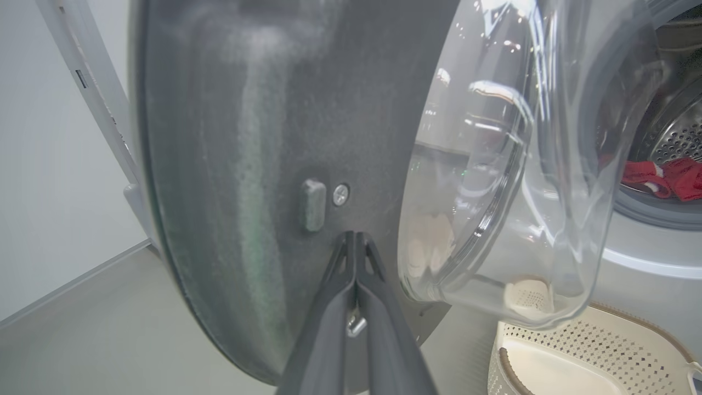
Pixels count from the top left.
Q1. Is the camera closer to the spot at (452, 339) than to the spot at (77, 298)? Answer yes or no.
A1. yes

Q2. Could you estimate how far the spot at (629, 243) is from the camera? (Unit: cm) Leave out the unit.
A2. 38.4

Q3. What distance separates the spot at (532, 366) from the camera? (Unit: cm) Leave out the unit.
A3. 45.8

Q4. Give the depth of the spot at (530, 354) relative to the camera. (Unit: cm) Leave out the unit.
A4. 47.3

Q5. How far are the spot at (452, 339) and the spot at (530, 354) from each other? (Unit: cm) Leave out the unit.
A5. 13.8

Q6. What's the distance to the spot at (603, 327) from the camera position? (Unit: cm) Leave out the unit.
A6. 41.8

